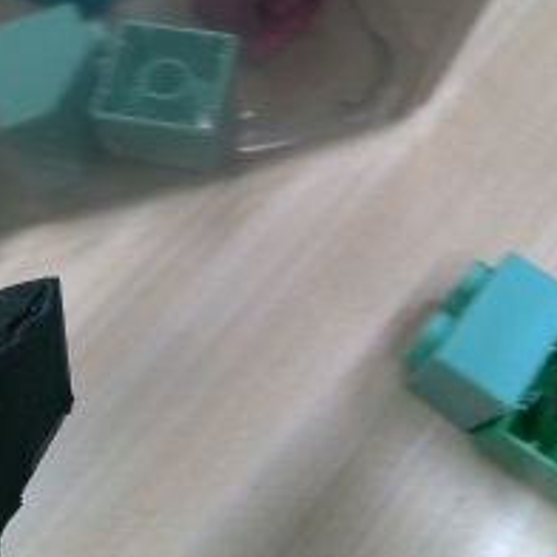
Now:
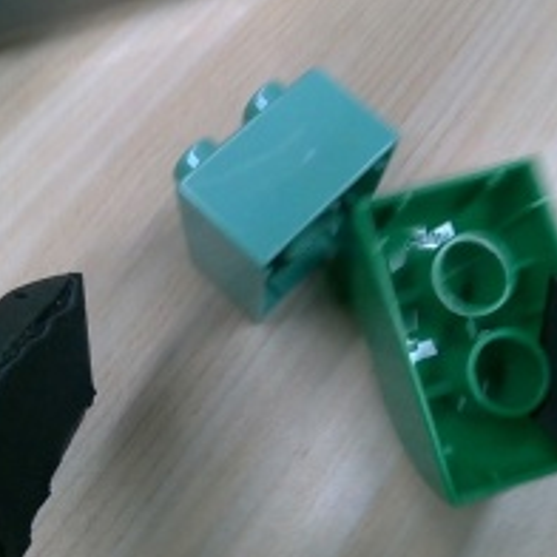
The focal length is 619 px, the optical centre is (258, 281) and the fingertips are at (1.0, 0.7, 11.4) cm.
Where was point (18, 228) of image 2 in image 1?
[240, 318]
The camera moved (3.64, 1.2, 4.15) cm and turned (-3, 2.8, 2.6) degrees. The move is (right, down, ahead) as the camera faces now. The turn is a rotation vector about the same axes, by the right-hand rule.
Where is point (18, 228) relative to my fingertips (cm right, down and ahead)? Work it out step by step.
In image 1: (240, 318)
Lens distortion: small
With the camera's turn undone = (240, 318) rotated by (3, -2.8, -2.6) degrees = (211, 287)
Parallax in x = 211 − 18 = 193 px
Pixels from centre = 211 − 258 = -47 px
Depth = (focal length × move right − pixels from centre × move ahead) ÷ parallax = (619 × 3.64 − (-47) × 4.15) ÷ 193 = (2253.16 − (-195.05)) ÷ 193 = 2448.21 ÷ 193 = 12.7 cm
Right of the camera = (x − centre x) × depth ÷ focal length = (18 − 258) × 12.7 ÷ 619 = -4.9 cm
Down from the camera = (y − centre y) × depth ÷ focal length = (228 − 281) × 12.7 ÷ 619 = -1.1 cm
From the fingertips = (right, down, depth) − fingertips = (-4.9, -1.1, 12.7) − (1.0, 0.7, 11.4) = (-5.9, -1.8, 1.3) cm
Would closing now pinch that exact spot? no
